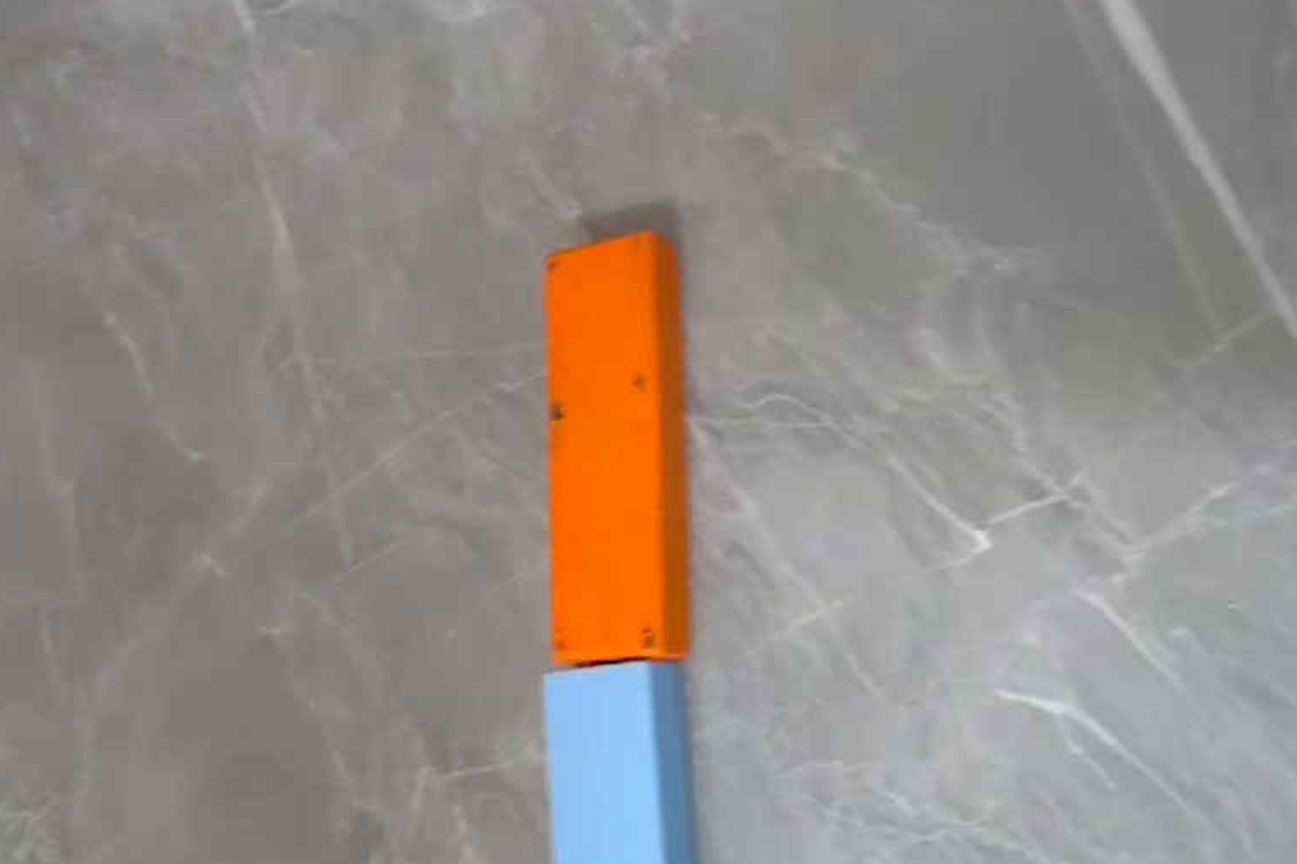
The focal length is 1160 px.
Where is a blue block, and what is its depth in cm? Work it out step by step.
Location: (624, 845)
Edges: (552, 818), (691, 810)
Size in the image = sqrt((691 - 552)^2 + (818 - 810)^2) = 139 px
Physical size ≈ 3.2 cm
Distance from the camera = focal length * physical size / size in the image = 1160 * 3.2 / 139 = 26.7 cm
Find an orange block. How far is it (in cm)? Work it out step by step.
Location: (614, 287)
Edges: (610, 240), (622, 661)
Size in the image = sqrt((622 - 610)^2 + (661 - 240)^2) = 421 px
Physical size ≈ 8.8 cm
Distance from the camera = focal length * physical size / size in the image = 1160 * 8.8 / 421 = 24.2 cm
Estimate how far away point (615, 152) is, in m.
0.277
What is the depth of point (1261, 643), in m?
0.210
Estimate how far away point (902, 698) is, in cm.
23.9
